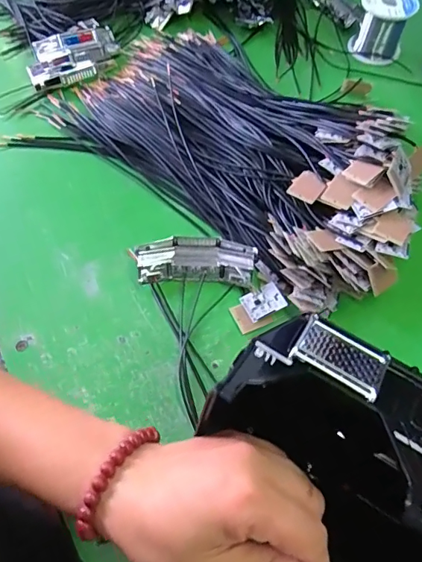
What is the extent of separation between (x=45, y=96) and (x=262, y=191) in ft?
0.904

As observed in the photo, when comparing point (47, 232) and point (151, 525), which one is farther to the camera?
point (47, 232)

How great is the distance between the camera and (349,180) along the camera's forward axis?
39.6 cm

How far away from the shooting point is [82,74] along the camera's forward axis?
0.517 m

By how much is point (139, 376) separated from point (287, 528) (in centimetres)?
17.1

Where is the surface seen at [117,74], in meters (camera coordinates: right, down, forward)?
(-0.107, -0.235, 0.523)

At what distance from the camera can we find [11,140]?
471mm

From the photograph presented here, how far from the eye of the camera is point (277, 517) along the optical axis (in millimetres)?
215

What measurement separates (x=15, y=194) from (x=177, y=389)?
25.2cm

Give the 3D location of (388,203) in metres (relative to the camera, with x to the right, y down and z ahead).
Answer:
(0.146, -0.064, 0.385)

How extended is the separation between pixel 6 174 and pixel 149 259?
0.184m

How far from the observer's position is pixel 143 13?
0.582 metres

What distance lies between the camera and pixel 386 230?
1.237ft

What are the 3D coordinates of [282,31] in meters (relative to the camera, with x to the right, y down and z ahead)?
(0.090, -0.313, 0.578)

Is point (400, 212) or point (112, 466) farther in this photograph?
point (400, 212)

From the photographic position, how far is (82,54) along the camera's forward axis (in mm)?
514

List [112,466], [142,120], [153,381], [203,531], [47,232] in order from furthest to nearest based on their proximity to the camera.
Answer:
[142,120] > [47,232] > [153,381] > [112,466] > [203,531]

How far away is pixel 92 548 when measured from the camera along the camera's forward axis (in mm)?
296

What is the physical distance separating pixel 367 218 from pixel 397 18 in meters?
0.289

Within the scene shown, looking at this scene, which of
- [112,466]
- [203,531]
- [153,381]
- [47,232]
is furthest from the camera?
[47,232]

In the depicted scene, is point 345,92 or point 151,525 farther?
point 345,92

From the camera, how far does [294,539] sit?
21.7cm

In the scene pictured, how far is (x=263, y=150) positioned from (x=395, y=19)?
0.806 ft
